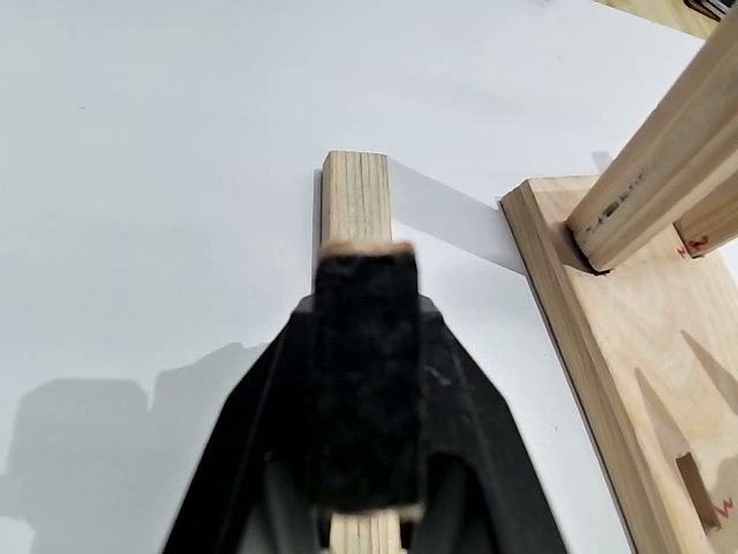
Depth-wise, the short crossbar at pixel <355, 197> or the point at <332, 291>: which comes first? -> The point at <332, 291>, I think.
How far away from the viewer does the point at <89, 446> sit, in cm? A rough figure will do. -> About 14 cm.
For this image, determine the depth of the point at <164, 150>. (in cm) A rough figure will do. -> That's 18 cm.
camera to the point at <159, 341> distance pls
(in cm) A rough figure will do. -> 15 cm from the camera.
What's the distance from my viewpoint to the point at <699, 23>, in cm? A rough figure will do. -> 42 cm or so.
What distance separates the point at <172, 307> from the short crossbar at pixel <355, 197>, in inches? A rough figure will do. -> Just about 4 in.
